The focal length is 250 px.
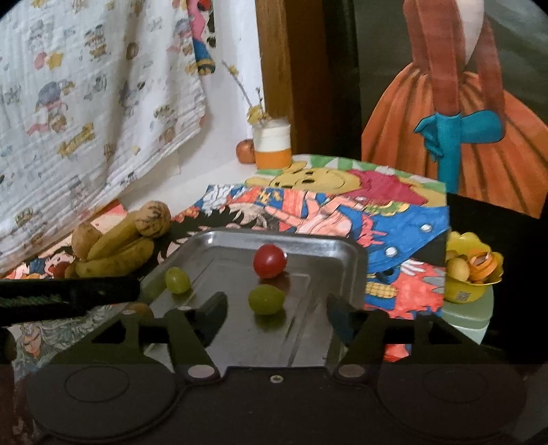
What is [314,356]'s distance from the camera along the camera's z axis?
161 millimetres

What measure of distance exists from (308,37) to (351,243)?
574 millimetres

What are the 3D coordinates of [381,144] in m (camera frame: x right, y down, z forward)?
(0.300, -0.259, 0.655)

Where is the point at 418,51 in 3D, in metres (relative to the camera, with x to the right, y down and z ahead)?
(0.363, -0.471, 0.449)

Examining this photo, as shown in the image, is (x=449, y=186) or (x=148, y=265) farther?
(x=449, y=186)

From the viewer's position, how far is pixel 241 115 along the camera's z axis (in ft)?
1.98

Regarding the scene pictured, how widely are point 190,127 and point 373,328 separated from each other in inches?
19.98

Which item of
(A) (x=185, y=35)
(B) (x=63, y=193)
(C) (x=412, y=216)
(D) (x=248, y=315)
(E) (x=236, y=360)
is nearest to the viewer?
(E) (x=236, y=360)

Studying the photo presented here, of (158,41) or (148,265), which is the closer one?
(148,265)

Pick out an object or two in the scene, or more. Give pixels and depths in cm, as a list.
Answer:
- small orange fruit (246, 151): 56.6 cm
- orange-and-white jar (273, 145): 49.5 cm
- red cherry tomato (270, 260): 22.7 cm
- yellow bowl (469, 270): 44.1 cm
- hanging printed cloth (86, 103): 27.3 cm
- steel tray (343, 246): 25.0 cm

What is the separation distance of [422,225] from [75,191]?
1.586 feet

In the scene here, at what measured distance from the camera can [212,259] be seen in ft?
0.89

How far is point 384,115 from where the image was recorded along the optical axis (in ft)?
1.98

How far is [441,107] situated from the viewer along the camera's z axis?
0.49 meters

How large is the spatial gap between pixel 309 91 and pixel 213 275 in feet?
1.76

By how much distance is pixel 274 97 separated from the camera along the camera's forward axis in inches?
21.11

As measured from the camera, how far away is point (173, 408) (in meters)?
0.04

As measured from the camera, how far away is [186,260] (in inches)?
10.68
